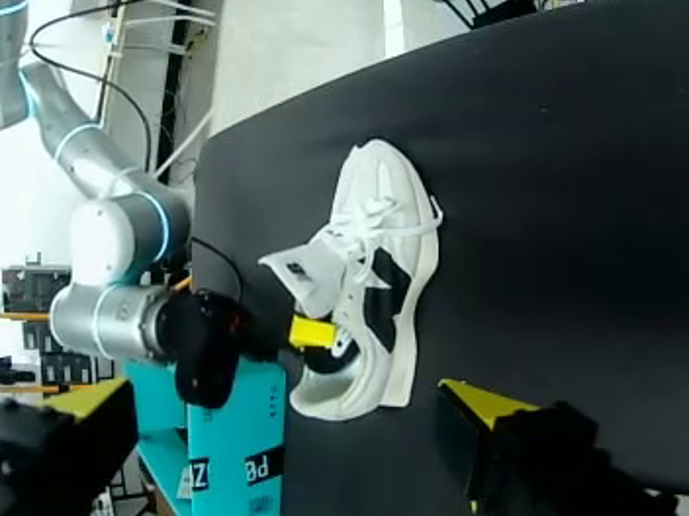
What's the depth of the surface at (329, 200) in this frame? About 53.3 centimetres
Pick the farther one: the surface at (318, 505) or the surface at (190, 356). The surface at (318, 505)
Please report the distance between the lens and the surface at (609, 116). About 27.2 centimetres
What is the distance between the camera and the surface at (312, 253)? About 37.1 centimetres
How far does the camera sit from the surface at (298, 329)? About 36.9 centimetres
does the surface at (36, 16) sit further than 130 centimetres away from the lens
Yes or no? Yes
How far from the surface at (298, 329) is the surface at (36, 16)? About 360.2 centimetres
